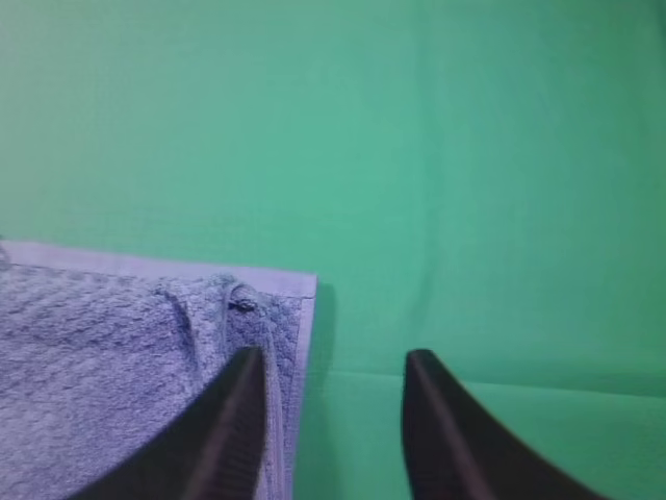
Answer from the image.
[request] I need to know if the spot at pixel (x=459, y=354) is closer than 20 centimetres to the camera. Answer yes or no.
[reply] no
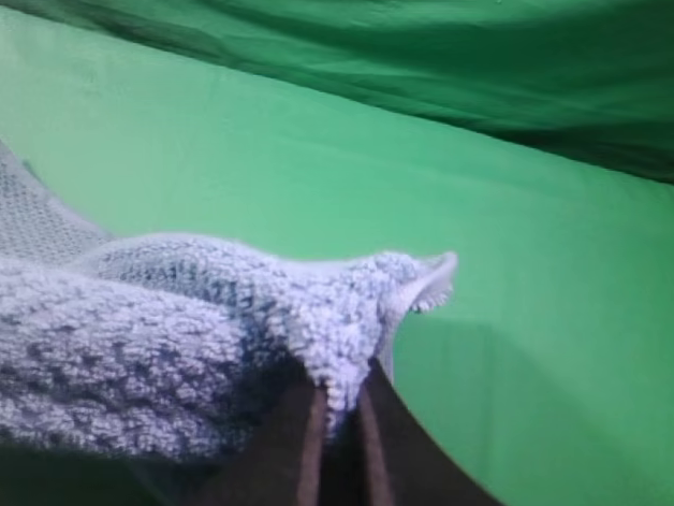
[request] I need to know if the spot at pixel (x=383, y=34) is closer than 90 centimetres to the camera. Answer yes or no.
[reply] yes
